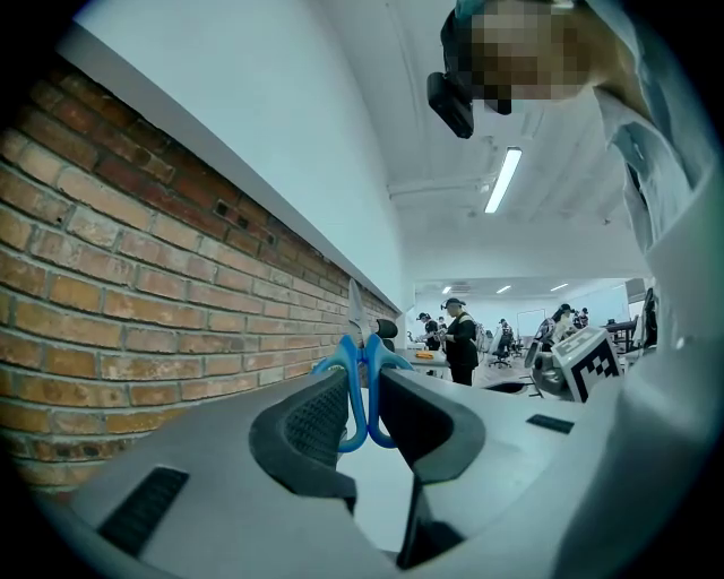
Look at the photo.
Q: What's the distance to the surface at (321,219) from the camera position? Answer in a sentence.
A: The surface at (321,219) sits about 61.8 centimetres away.
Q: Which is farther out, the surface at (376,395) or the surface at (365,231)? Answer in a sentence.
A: My answer is the surface at (365,231).
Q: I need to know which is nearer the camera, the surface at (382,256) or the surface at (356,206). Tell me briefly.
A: The surface at (356,206), by the look of it.
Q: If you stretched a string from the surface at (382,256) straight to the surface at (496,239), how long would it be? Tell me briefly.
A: Best guess: 298.9 centimetres.
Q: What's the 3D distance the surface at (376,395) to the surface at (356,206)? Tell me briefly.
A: approx 106.1 centimetres
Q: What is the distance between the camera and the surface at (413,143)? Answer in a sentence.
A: The camera is 174.9 centimetres from the surface at (413,143).
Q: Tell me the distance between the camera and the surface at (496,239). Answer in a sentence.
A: It's about 297.7 centimetres away.
